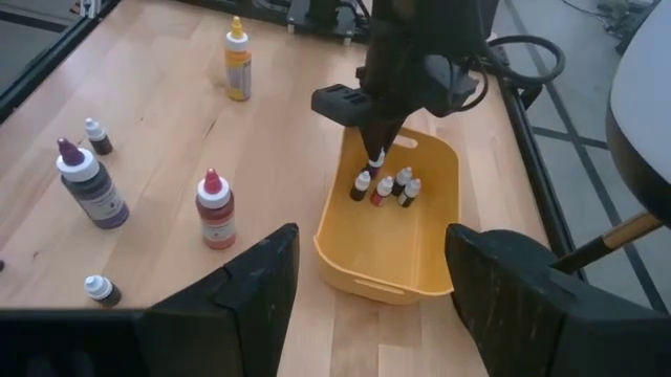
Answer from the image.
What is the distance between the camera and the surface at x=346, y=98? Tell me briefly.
It's roughly 31.8 cm from the lens.
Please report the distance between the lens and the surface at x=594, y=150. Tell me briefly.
It's 207.1 cm away.
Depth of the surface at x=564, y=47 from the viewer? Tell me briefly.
Approximately 284.5 cm.
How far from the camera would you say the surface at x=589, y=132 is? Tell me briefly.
The camera is 217.8 cm from the surface at x=589, y=132.
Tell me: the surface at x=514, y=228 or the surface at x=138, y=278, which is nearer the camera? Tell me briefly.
The surface at x=138, y=278 is closest.
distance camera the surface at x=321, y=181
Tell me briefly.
Looks like 44.7 cm.
